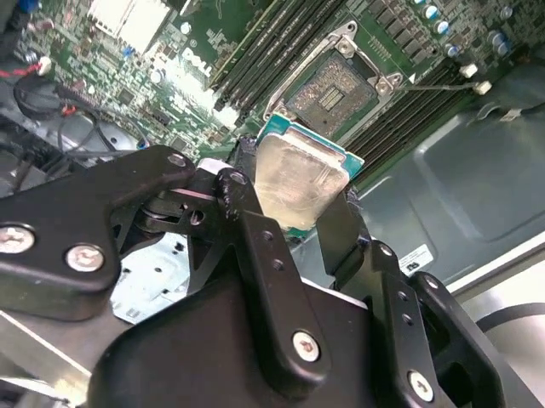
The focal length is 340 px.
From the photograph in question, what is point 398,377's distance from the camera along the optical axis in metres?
0.065

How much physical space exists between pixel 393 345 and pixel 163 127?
0.905 feet

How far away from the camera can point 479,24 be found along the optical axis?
24.8 cm

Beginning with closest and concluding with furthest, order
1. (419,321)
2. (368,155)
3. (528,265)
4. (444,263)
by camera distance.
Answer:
(419,321)
(528,265)
(444,263)
(368,155)

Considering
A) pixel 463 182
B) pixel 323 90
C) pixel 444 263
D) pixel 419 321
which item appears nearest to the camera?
pixel 419 321

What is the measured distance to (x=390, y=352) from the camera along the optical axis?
7.2 centimetres

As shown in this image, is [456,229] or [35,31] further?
[35,31]

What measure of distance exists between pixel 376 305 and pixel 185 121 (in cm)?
25.1

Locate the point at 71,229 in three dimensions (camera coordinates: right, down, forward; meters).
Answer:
(-0.038, 0.005, 0.064)

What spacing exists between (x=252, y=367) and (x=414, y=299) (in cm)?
5.5

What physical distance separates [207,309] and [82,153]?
280 millimetres

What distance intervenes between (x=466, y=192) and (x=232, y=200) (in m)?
0.207

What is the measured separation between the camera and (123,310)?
0.320m

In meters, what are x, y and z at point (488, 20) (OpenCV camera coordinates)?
(0.161, -0.135, 0.247)

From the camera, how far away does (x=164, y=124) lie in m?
0.297

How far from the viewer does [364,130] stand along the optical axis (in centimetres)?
29.8

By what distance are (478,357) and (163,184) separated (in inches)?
3.79

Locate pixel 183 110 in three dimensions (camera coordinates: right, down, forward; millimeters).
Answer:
(-75, -80, 291)

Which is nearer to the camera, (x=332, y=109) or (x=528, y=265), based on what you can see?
(x=528, y=265)

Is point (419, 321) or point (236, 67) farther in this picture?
point (236, 67)

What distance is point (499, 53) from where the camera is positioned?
0.832 ft

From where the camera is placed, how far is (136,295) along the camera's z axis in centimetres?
30.9

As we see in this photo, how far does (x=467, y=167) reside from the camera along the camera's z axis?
25.4 cm
